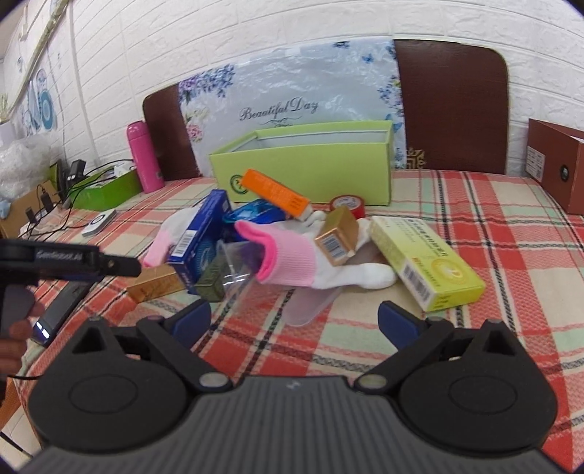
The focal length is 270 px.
Relative to the camera, the spot at (379, 292) sits at a depth of 23.1 cm.
The depth of the spot at (156, 201) is 55.4 cm.
When the spot at (263, 144) and the spot at (71, 245) are compared by distance to the camera, the closer is the spot at (71, 245).
The camera depth at the spot at (506, 133) is 35.2 cm.
From the look of it, the spot at (222, 350) is 20.1 cm from the camera.
